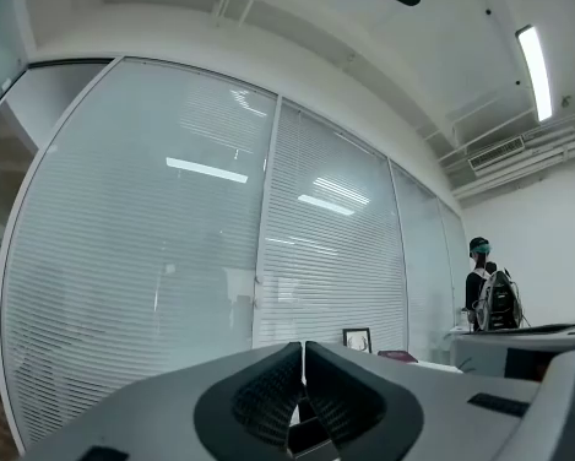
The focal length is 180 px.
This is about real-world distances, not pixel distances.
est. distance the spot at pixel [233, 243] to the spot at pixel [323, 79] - 1.88 m
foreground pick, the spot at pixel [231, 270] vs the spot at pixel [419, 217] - the spot at pixel [231, 270]
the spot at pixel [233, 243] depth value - 0.75 m
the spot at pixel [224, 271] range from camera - 0.70 m
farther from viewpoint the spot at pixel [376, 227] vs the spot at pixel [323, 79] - the spot at pixel [323, 79]
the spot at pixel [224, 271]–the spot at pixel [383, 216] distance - 1.14 m
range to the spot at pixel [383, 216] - 1.27 m
